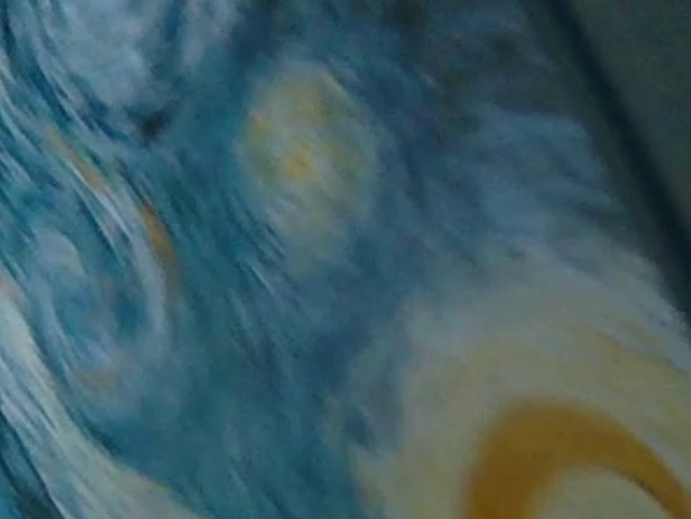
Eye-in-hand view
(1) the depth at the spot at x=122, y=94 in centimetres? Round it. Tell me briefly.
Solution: The spot at x=122, y=94 sits about 10 cm away.
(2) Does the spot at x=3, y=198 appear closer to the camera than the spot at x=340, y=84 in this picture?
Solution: no
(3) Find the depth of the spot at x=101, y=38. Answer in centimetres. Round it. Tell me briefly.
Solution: 10 cm from the camera.
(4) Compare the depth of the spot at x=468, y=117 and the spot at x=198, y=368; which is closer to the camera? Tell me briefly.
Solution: Pretty sure it's the spot at x=468, y=117.
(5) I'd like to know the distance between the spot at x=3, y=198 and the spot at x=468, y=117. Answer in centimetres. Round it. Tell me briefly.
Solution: About 6 cm, straight-line.
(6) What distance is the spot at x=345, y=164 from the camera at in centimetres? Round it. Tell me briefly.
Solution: It's 8 cm away.
